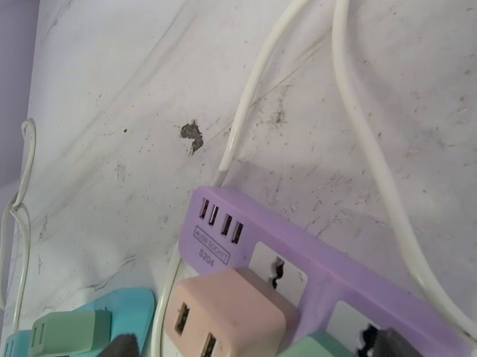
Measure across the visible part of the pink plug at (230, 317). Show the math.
Real span ≈ 4.9 cm
Opposite edges: (181, 354), (271, 287)
Span in the image = √((271 − 181)² + (354 − 287)²) = 112 px
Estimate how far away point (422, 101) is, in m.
0.144
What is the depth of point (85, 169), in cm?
39.0
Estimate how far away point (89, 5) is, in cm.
42.7
